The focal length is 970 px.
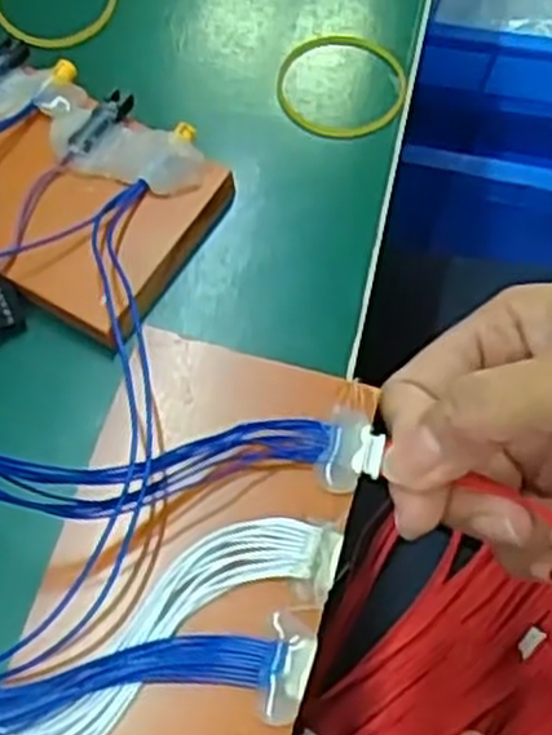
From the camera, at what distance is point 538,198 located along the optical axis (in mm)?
689

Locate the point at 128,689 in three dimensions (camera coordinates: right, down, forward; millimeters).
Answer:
(-37, 81, 243)

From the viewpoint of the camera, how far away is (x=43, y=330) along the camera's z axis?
0.997 ft

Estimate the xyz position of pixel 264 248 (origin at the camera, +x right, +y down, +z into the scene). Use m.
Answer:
(-0.004, -0.039, 0.315)

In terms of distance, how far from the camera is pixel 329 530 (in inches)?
10.24

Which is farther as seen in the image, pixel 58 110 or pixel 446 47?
pixel 446 47

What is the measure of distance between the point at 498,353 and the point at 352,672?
5.87 inches

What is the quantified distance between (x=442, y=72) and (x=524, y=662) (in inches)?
18.89

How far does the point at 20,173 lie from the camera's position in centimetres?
31.4

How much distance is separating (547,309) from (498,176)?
0.426m

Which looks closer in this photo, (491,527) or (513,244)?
(491,527)

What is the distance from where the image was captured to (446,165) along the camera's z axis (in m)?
0.682

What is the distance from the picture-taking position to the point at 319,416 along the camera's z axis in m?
0.276

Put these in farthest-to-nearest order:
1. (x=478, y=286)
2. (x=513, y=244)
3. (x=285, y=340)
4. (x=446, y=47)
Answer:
(x=513, y=244) > (x=446, y=47) > (x=478, y=286) > (x=285, y=340)

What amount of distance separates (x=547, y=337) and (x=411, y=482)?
57mm

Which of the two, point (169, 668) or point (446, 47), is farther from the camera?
point (446, 47)

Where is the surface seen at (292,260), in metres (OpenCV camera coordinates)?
(0.005, -0.035, 0.314)

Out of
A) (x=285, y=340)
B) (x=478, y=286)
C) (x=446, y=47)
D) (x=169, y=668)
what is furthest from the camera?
(x=446, y=47)

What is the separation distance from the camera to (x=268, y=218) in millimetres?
322

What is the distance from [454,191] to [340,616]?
412 millimetres

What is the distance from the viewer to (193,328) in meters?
0.299

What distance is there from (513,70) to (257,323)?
46.7 centimetres

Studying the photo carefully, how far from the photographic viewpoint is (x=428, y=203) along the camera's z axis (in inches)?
28.73
